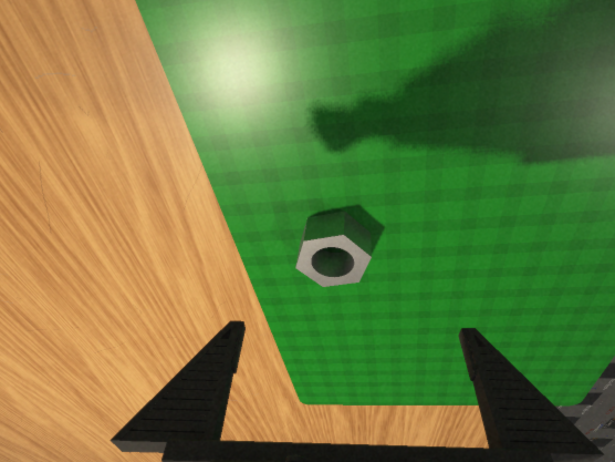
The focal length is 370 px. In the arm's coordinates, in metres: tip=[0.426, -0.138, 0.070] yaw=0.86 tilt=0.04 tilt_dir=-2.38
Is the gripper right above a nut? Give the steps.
Nut: at (334, 263)
Where the gripper would land: (354, 192)
Error right in the image ≈ -0.008 m
Error up in the image ≈ -0.047 m
Image right, in the arm's axes = (cos(yaw), sin(yaw)) = (cos(0.86), sin(0.86)) = (0.652, 0.758)
Image up, in the arm's axes = (-sin(yaw), cos(yaw)) = (-0.758, 0.652)
Move = error right × image right + error up × image up = -0.008 × (0.652, 0.758) + (-0.047) × (-0.758, 0.652) = (0.030, -0.037) m
New position = tip + move = (0.426, -0.138) + (0.030, -0.037) = (0.456, -0.175) m
Distance to move = √(0.030² + (-0.037)²) = 0.048 m
Lined up (within 0.02 m)? 0.048 ≥ 0.02, so no
